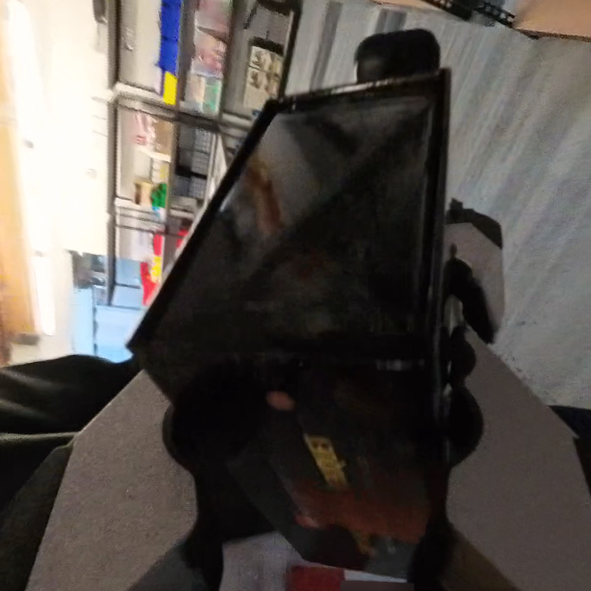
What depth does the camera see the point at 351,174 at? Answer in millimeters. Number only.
104
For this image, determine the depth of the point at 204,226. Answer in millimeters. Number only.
105
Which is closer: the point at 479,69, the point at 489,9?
point at 489,9
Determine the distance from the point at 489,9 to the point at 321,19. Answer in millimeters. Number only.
3118
